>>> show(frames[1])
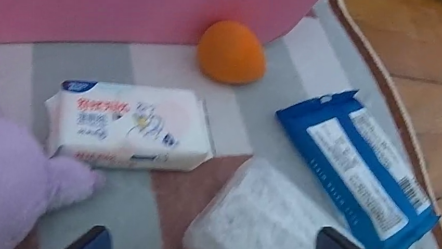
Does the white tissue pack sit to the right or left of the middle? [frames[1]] left
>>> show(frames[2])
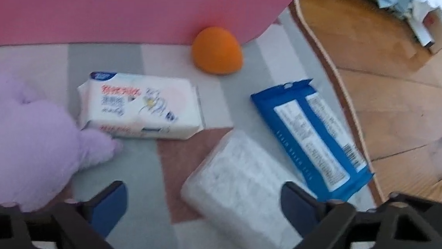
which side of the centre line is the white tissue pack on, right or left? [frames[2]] left
